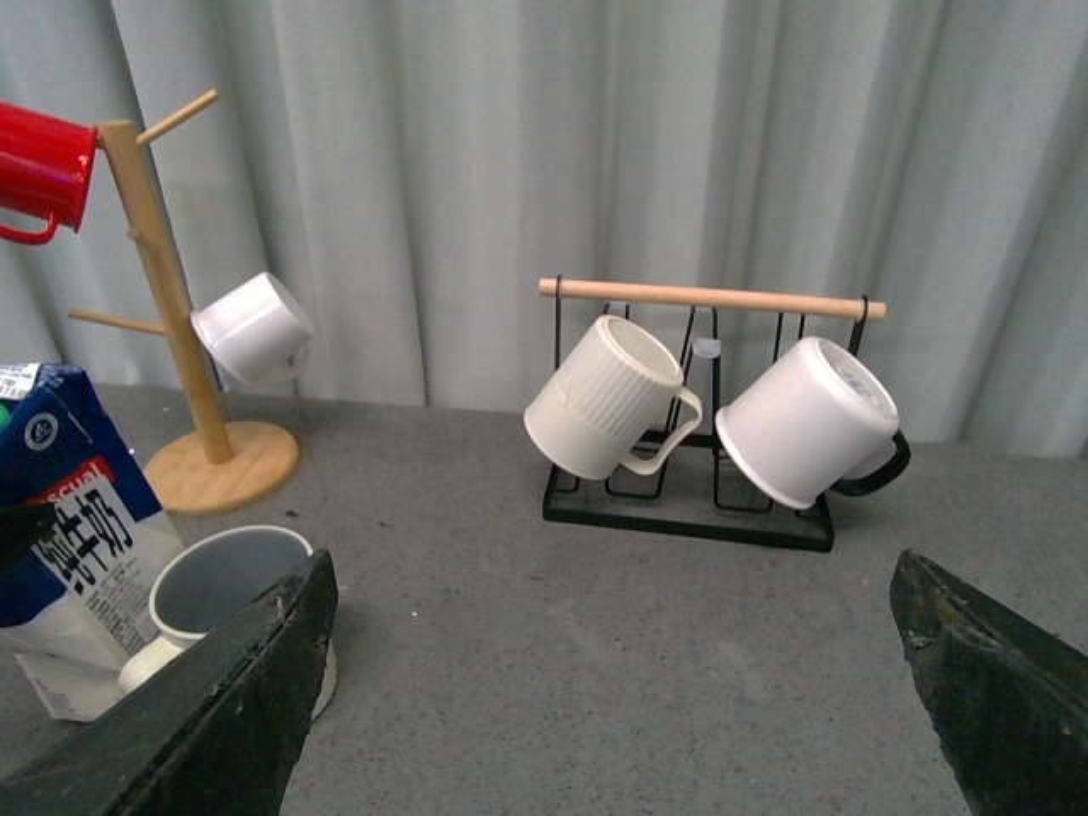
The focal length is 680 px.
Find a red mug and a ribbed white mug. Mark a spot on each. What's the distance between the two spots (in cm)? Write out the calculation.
Red mug: at (43, 170), depth ≈ 41.9 cm
Ribbed white mug: at (604, 400), depth ≈ 46.5 cm
Difference across the image ≈ 38.2 cm
Depth difference = 46.5 - 41.9 = 4.6 cm
Straight-line distance = √(difference across the image² + depth difference²) = √(38.2² + 4.6²) = 38.5 cm
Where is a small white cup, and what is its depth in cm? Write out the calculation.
Location: (257, 328)
Edge pixels: (217, 361), (301, 311)
Size in the image = √((301 - 217)² + (361 - 311)²) = 98 px
Physical size ≈ 7.6 cm
Distance from the camera = focal length × physical size / size in the image = 680 × 7.6 / 98 = 52.7 cm
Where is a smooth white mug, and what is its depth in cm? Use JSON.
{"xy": [815, 427], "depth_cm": 43.5}
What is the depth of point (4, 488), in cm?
30.1
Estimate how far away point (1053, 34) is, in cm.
47.7
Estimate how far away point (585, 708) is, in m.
0.398
